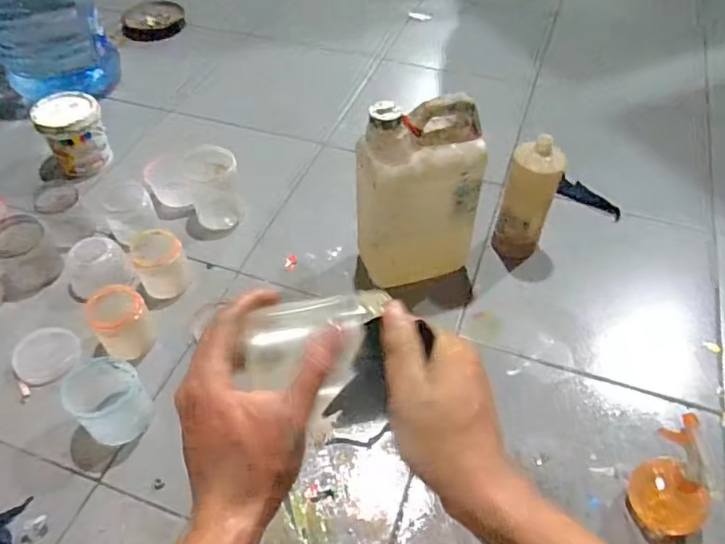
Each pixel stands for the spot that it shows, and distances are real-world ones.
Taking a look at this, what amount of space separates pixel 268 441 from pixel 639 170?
113.7cm

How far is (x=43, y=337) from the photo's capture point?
91.4cm

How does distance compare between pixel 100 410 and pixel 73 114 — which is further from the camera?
pixel 73 114

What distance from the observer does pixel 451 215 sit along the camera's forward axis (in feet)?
2.88

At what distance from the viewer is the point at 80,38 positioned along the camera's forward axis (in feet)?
4.30

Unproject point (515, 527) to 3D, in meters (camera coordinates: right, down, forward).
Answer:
(0.080, 0.134, 0.296)

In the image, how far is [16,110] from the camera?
1.36 m

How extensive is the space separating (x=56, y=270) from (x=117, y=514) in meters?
0.47

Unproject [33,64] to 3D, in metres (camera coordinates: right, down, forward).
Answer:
(-0.779, -0.492, 1.333)

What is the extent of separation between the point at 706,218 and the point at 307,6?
127.1cm

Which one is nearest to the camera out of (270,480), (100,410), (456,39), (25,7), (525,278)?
(270,480)

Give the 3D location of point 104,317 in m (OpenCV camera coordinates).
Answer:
(-0.392, 0.069, 0.855)

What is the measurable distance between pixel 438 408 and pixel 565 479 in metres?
0.52

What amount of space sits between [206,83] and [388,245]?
104.8cm

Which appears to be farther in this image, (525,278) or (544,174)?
(525,278)

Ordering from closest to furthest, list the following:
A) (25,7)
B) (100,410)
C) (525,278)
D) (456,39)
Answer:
(100,410) < (525,278) < (25,7) < (456,39)

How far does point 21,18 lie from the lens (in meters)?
1.27

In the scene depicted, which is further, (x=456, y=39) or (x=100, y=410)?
(x=456, y=39)

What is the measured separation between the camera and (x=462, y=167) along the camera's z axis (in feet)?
2.65

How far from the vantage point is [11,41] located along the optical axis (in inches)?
51.19

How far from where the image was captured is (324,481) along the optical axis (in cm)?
76.1

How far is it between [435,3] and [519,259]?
40.27 inches

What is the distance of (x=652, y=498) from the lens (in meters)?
0.71
